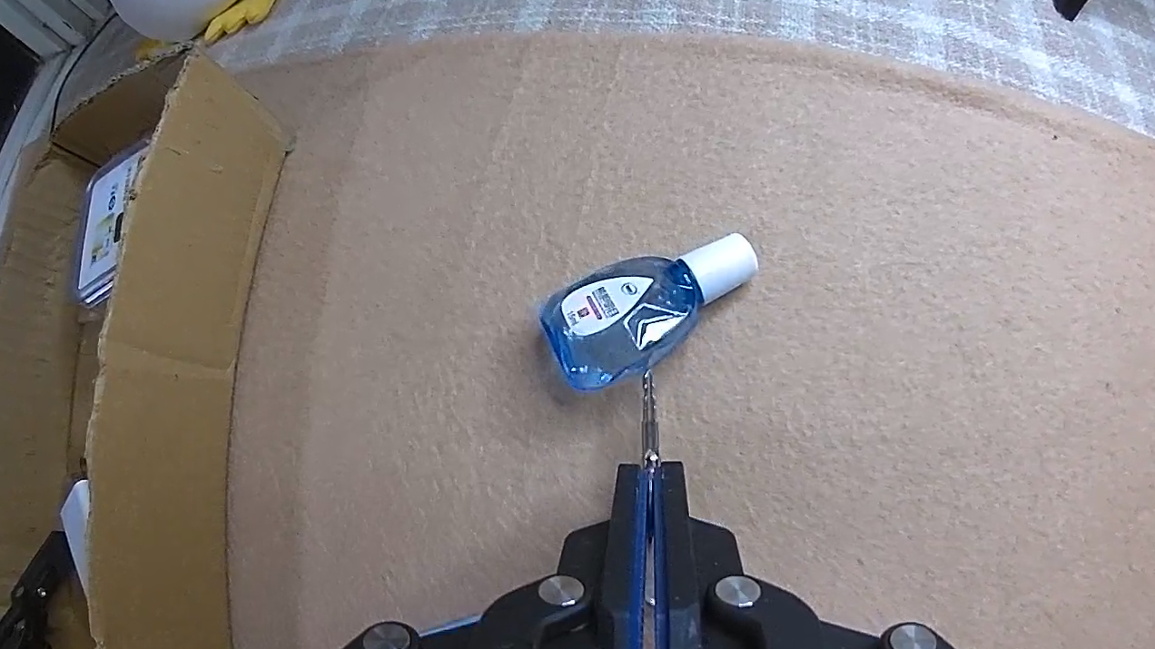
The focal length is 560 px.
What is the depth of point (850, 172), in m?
0.153
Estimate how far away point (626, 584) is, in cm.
8.1
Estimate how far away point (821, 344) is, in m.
0.143
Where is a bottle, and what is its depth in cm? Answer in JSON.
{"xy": [608, 325], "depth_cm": 13.4}
